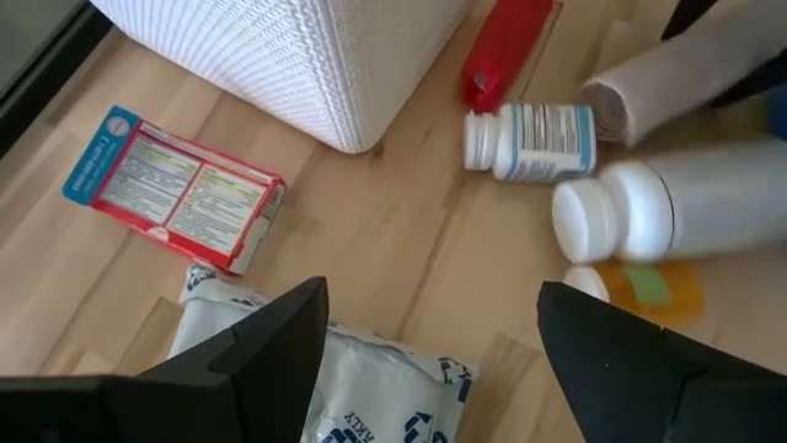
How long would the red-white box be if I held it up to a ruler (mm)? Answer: 136 millimetres
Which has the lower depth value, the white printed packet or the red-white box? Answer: the white printed packet
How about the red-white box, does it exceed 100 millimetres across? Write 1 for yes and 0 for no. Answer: 0
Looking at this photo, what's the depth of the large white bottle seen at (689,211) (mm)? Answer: 243 millimetres
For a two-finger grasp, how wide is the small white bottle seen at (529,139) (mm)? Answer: 55 millimetres
